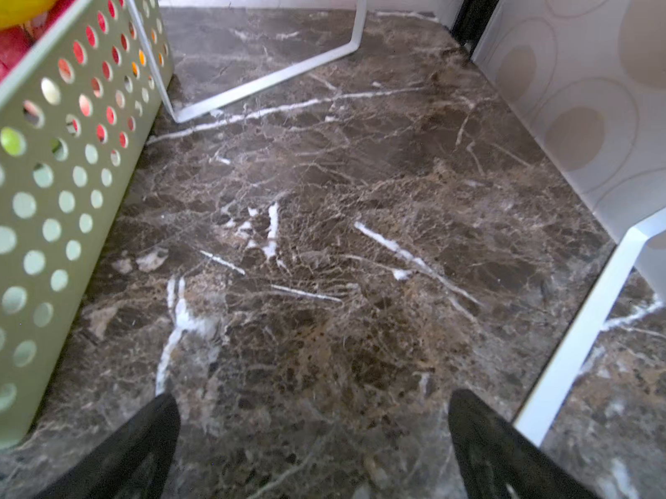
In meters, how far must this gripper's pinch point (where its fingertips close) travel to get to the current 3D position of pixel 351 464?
0.048

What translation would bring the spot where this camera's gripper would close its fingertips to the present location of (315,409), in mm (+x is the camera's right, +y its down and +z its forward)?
(-1, 19, 35)

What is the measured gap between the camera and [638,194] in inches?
9.84

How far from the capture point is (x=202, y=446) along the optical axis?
11.5 centimetres

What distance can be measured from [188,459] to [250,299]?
0.226ft

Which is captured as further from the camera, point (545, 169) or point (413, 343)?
point (545, 169)

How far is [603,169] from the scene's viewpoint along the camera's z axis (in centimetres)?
27.0

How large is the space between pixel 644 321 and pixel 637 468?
0.081 m

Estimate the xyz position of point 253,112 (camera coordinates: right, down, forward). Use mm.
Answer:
(-66, -106, 225)

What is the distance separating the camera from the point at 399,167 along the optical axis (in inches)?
8.50

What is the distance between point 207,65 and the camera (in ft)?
0.828

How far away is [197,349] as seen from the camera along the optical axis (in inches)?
5.22

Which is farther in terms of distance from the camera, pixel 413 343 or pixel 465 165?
pixel 465 165

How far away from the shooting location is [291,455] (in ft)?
0.391

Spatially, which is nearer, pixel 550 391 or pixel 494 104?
pixel 550 391

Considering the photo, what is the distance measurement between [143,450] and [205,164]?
165 mm

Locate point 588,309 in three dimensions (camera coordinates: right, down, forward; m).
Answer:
(0.148, 0.032, 0.173)

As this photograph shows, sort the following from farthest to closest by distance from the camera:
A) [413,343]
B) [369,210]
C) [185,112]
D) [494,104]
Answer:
[494,104], [185,112], [369,210], [413,343]

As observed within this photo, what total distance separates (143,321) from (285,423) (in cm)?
8.4

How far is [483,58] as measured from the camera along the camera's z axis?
1.280ft

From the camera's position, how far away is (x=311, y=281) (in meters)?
0.160

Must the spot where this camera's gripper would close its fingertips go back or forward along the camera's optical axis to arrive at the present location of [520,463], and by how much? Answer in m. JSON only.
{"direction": "back", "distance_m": 0.027}

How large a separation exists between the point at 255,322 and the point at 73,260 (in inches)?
3.53

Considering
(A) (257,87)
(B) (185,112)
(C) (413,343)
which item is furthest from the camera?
(A) (257,87)

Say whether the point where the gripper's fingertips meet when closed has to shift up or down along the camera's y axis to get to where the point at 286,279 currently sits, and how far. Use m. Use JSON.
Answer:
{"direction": "up", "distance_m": 0.034}

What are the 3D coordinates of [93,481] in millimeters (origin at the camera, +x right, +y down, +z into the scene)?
(-52, 47, 57)

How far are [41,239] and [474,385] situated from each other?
0.204 meters
